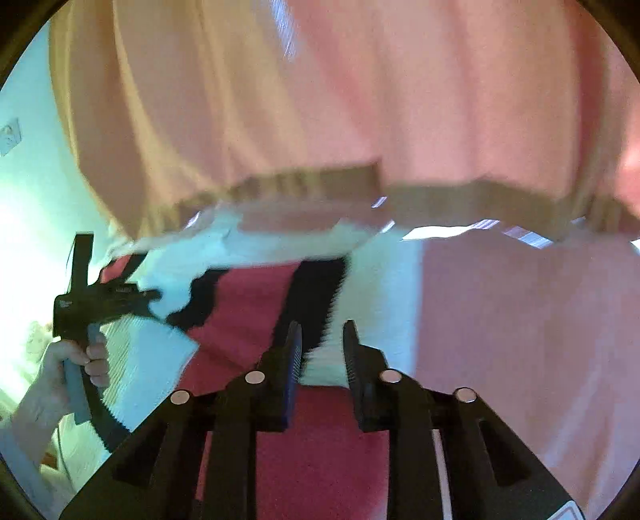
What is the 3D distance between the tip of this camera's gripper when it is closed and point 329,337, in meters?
0.12

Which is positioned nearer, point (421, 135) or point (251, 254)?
point (421, 135)

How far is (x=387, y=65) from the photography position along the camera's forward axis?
190mm

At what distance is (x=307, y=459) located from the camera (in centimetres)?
16.4

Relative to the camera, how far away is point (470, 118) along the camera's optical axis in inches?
8.41

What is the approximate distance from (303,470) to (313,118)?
42.4cm

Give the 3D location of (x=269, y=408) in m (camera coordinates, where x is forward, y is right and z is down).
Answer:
(0.067, -0.016, 0.045)

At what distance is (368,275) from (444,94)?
23.6cm

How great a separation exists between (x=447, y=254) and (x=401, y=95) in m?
0.20

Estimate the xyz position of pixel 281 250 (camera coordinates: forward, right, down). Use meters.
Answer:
(0.363, -0.057, -0.023)

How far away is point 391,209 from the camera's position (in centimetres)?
33.6

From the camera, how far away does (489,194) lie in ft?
0.90

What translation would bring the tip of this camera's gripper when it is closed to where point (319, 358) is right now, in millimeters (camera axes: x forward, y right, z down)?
(100, -2, 54)

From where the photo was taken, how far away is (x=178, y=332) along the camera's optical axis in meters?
0.30

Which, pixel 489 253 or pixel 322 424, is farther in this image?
pixel 489 253

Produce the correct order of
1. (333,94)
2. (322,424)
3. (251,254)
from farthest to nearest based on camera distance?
(251,254) > (333,94) > (322,424)

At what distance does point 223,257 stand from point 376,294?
0.25 metres

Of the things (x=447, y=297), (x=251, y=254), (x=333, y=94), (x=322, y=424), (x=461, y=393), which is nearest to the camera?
(x=461, y=393)

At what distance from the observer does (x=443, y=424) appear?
0.06 meters

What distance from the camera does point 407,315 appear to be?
242 mm

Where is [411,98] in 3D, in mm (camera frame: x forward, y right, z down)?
(214, 101, -185)

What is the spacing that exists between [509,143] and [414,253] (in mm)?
194

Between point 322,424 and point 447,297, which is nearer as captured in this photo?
point 322,424

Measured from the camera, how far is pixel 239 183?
0.46 metres

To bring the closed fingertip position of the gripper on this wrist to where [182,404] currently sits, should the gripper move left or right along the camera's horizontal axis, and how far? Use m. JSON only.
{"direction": "left", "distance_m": 0.045}

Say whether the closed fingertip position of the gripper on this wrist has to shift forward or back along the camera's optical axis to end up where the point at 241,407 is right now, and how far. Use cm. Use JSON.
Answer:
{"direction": "back", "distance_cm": 6.6}

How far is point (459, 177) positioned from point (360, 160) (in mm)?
158
